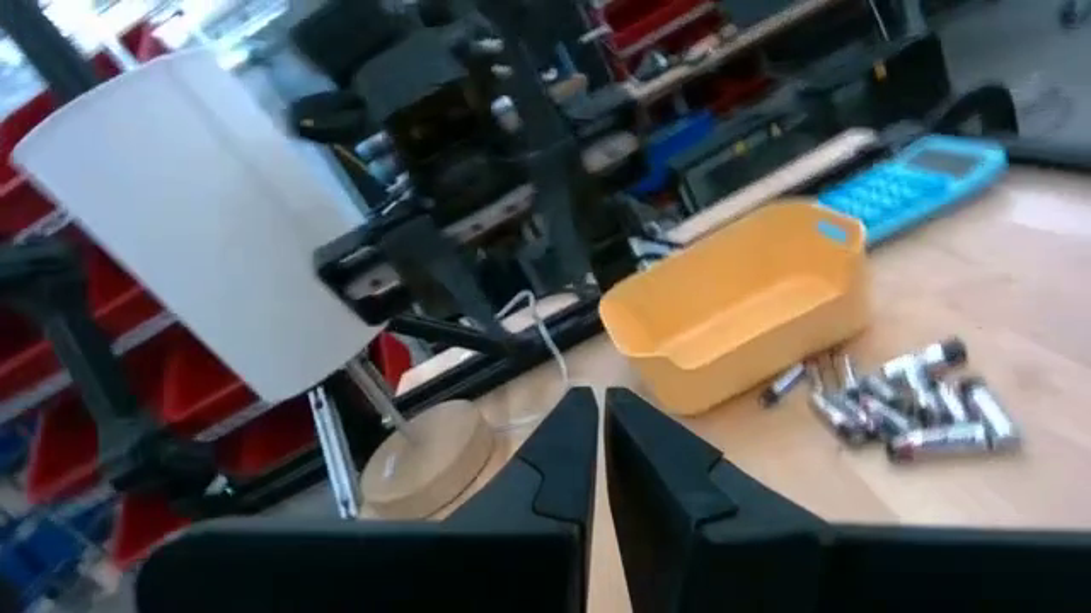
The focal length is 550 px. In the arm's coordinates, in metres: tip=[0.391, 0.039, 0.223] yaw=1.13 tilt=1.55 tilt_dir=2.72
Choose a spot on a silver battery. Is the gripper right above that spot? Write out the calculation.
Silver battery: pixel (960, 440)
Going straight down, the gripper lands: below the image
Error right in the image ~ 0.125 m
Error up in the image ~ 0.157 m
Image right, in the arm's axes = (cos(yaw), sin(yaw)) = (cos(1.13), sin(1.13)) = (0.427, 0.904)
Image up, in the arm's axes = (-sin(yaw), cos(yaw)) = (-0.904, 0.427)
Move = error right * image right + error up * image up = 0.125 * (0.427, 0.904) + 0.157 * (-0.904, 0.427) = (-0.089, 0.180) m
Target = tip + move = (0.391, 0.039) + (-0.089, 0.180) = (0.302, 0.219) m
Length of the move = sqrt((-0.089)**2 + 0.180**2) = 0.201 m
Lined up (within 0.02 m)? 0.201 >= 0.02, so no
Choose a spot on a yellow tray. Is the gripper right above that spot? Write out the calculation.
Yellow tray: pixel (752, 300)
Going straight down, the gripper lands: below the image
Error right in the image ~ 0.089 m
Error up in the image ~ 0.375 m
Image right, in the arm's axes = (cos(yaw), sin(yaw)) = (cos(1.13), sin(1.13)) = (0.427, 0.904)
Image up, in the arm's axes = (-sin(yaw), cos(yaw)) = (-0.904, 0.427)
Move = error right * image right + error up * image up = 0.089 * (0.427, 0.904) + 0.375 * (-0.904, 0.427) = (-0.301, 0.241) m
Target = tip + move = (0.391, 0.039) + (-0.301, 0.241) = (0.090, 0.280) m
Length of the move = sqrt((-0.301)**2 + 0.241**2) = 0.386 m
Lined up (within 0.02 m)? 0.386 >= 0.02, so no
